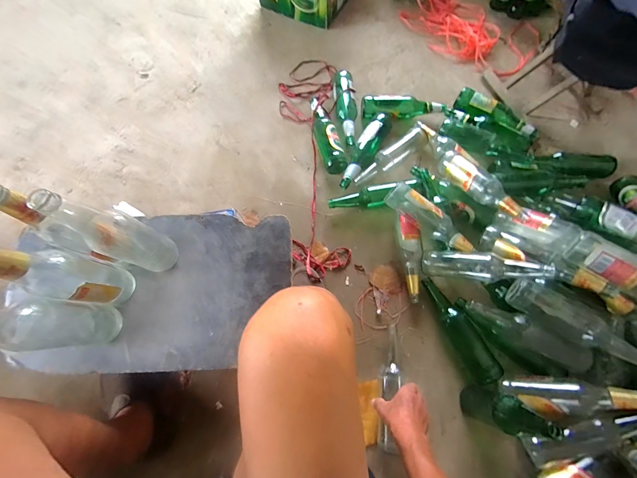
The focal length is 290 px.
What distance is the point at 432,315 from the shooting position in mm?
759

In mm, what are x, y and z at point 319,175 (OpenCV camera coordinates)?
(2, -196, 900)

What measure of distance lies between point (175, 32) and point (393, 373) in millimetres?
1396

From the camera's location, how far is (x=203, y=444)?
28.55 inches

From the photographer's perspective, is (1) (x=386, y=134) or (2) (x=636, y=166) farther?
(2) (x=636, y=166)

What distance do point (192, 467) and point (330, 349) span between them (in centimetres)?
72.5

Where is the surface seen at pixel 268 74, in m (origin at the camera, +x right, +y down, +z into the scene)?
(-0.180, -0.593, 1.048)

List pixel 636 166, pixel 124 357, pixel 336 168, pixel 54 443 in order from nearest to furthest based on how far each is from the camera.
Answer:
pixel 54 443, pixel 124 357, pixel 336 168, pixel 636 166

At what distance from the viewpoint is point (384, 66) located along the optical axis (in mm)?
1054

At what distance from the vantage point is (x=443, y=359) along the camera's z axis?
0.72 metres

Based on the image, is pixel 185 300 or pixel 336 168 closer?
pixel 185 300

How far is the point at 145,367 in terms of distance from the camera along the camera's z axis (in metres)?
0.52

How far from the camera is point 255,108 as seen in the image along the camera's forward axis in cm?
100.1

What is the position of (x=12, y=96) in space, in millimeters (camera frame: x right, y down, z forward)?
(-1119, -522, 1065)

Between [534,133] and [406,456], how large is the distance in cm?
97.5

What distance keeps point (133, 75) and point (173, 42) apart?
19.8 cm

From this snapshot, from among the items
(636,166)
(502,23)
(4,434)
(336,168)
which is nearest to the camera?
(4,434)

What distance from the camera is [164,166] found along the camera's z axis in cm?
92.0

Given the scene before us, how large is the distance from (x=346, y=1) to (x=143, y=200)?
3.587 feet

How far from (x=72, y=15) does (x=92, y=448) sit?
5.218 feet

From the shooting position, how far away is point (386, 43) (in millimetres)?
1088

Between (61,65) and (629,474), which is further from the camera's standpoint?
(61,65)

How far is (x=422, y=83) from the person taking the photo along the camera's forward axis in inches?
40.55
